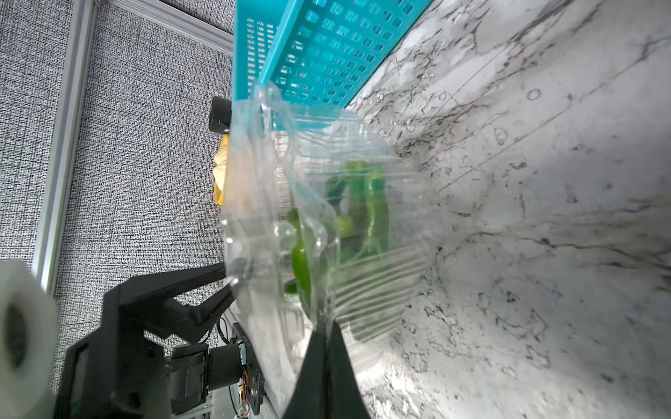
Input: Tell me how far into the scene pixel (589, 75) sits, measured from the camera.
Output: about 10.8cm
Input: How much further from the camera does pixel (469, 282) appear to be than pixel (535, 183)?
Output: about 2.2cm
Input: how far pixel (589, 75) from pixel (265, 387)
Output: about 48.4cm
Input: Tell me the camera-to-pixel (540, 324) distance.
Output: about 11.3cm
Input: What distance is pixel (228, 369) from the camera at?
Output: about 42.4cm
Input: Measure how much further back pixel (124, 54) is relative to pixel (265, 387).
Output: about 25.2cm
